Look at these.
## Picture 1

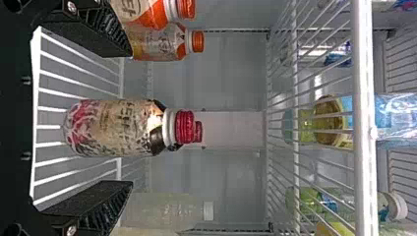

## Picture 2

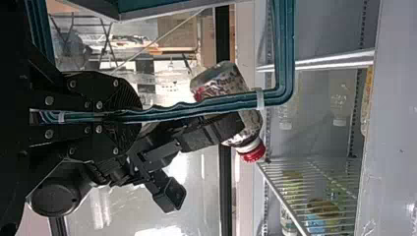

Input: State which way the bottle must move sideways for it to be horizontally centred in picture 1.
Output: Right.
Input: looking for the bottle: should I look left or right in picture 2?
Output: Right.
